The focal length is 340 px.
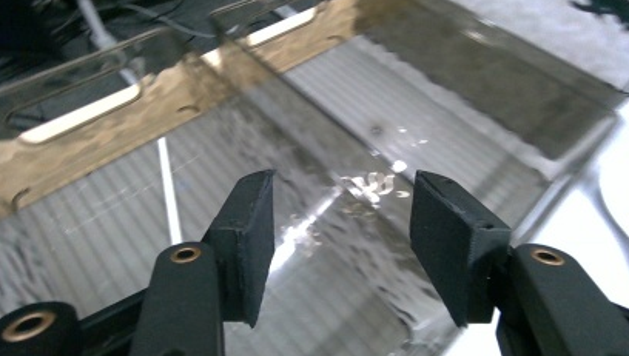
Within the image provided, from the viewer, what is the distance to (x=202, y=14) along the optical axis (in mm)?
1545

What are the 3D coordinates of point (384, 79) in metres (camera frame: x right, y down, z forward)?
(0.071, -0.099, 0.336)

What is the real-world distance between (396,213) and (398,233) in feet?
0.135

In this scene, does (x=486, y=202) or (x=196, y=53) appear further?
(x=486, y=202)

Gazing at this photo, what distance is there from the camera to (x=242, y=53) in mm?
239

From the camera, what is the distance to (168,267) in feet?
0.208

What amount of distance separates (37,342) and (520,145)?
1.084ft

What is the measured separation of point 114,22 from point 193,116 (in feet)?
5.051

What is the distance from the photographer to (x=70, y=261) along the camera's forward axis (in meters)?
0.217

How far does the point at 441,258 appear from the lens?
0.277 feet

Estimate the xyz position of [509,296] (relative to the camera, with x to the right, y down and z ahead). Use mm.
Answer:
(40, 24, 68)

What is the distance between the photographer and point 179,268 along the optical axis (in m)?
0.063

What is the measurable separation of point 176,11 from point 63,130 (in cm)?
157.3

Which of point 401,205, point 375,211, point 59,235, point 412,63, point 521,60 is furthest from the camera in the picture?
point 412,63

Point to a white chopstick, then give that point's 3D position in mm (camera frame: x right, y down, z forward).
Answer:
(168,191), at (-108, 10, 248)

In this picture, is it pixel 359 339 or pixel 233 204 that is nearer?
pixel 233 204

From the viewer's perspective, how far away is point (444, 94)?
31.8cm

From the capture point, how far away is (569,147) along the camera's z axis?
9.88 inches
